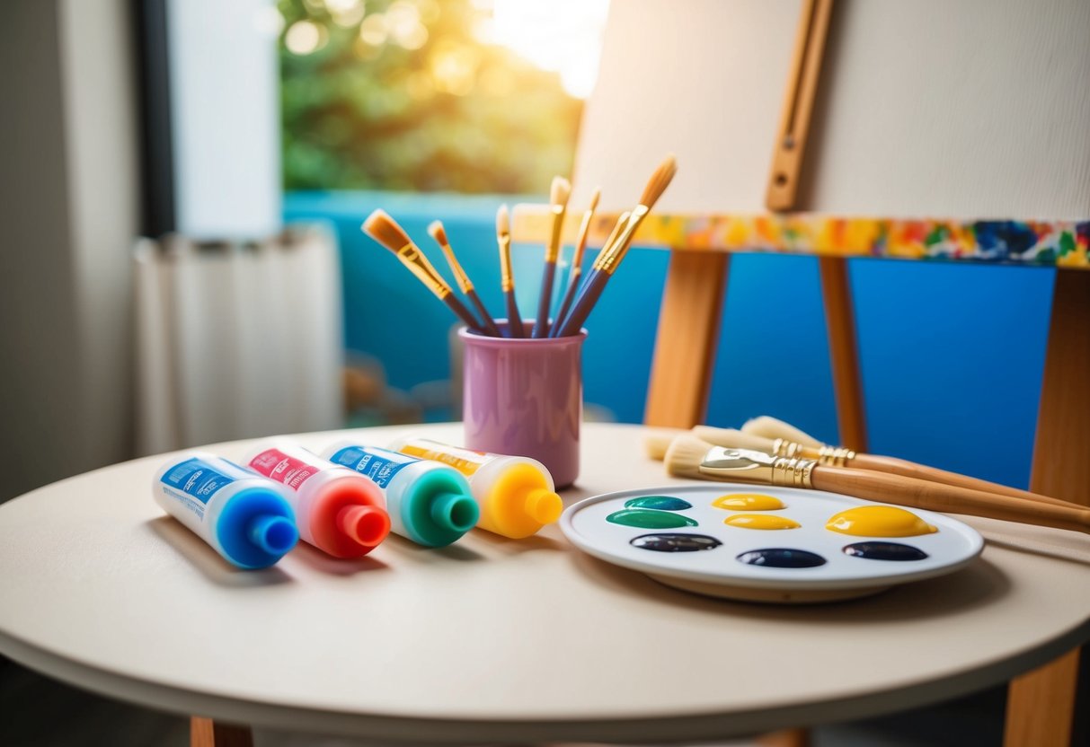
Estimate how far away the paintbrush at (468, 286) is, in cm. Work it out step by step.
Opposite edges: (432, 222), (494, 335)
Real size parallel to the image plane ≈ 9.3 cm
Apparent size = √((494 - 432)² + (335 - 222)²) = 129 px
Focal length ≈ 1010 px
Depth = focal length × real size / apparent size = 1010 × 9.3 / 129 = 72.8 cm
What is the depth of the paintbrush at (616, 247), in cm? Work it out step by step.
Opposite edges: (671, 158), (563, 337)
Real size parallel to the image plane ≈ 14.4 cm
Apparent size = √((671 - 563)² + (337 - 158)²) = 209 px
Depth = focal length × real size / apparent size = 1010 × 14.4 / 209 = 69.6 cm
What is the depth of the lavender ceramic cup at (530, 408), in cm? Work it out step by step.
Opposite edges: (555, 338), (556, 489)
Real size parallel to the image plane ≈ 10.2 cm
Apparent size = √((556 - 555)² + (489 - 338)²) = 151 px
Depth = focal length × real size / apparent size = 1010 × 10.2 / 151 = 68.2 cm
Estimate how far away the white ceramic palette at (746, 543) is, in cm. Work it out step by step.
Opposite edges: (559, 519), (980, 554)
Real size parallel to the image plane ≈ 21.3 cm
Apparent size = √((980 - 559)² + (554 - 519)²) = 422 px
Depth = focal length × real size / apparent size = 1010 × 21.3 / 422 = 51.0 cm
